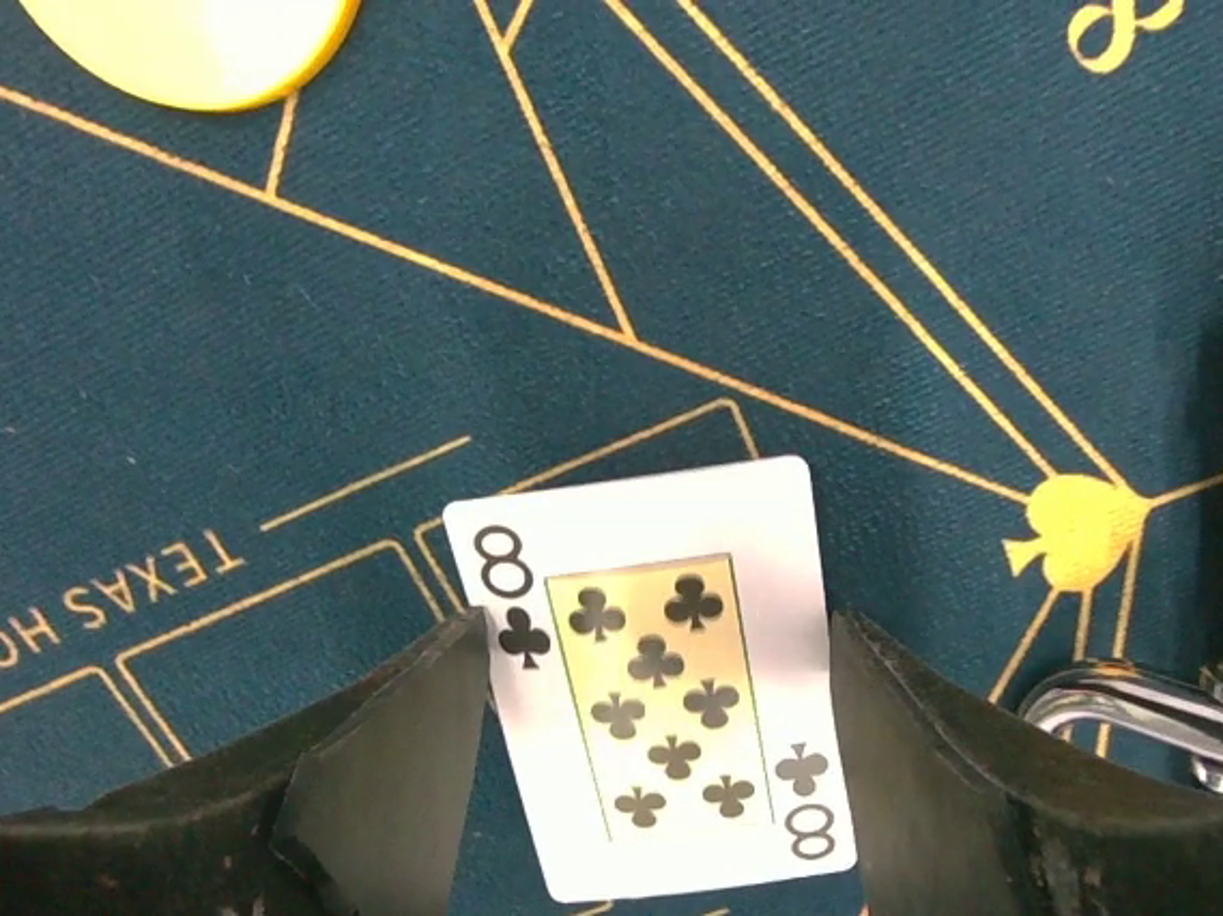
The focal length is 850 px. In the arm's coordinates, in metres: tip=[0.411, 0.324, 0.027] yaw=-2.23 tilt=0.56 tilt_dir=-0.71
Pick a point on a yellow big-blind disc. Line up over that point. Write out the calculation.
Yellow big-blind disc: pixel (198, 54)
Spot straight below the gripper: (661, 632)
Offset right in the picture ≈ -0.064 m
Offset up in the picture ≈ 0.092 m
Picture right, in the arm's axes = (cos(yaw), sin(yaw)) = (cos(-2.23), sin(-2.23)) = (-0.612, -0.790)
Picture up, in the arm's axes = (-sin(yaw), cos(yaw)) = (0.790, -0.612)
Move = offset right * picture right + offset up * picture up = -0.064 * (-0.612, -0.790) + 0.092 * (0.790, -0.612) = (0.112, -0.006) m
New position = tip + move = (0.411, 0.324) + (0.112, -0.006) = (0.523, 0.318) m
Distance to move = sqrt(0.112^2 + (-0.006)^2) = 0.112 m
Lined up before moving (within 0.02 m)? 0.112 >= 0.02, so no
